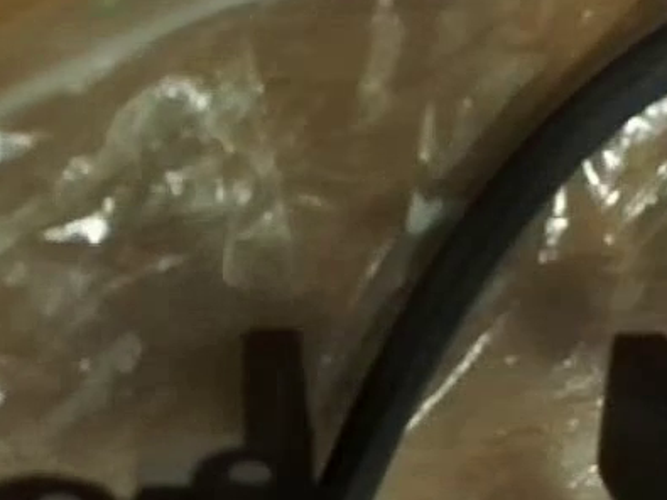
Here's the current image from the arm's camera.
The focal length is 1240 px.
camera to the curved tube at x=466, y=260 distance pls -> 163 mm
If you stretched a string from the point at x=498, y=348 straight to the curved tube at x=466, y=260, how long would it be? -> 22 mm
How far off is the point at x=235, y=92 from whoever took this picture? -> 148 mm
Does the camera see the point at x=132, y=157 at a greater distance than the point at x=498, y=495? True or false? -> false
Say the depth of the point at x=498, y=348. -> 180 mm
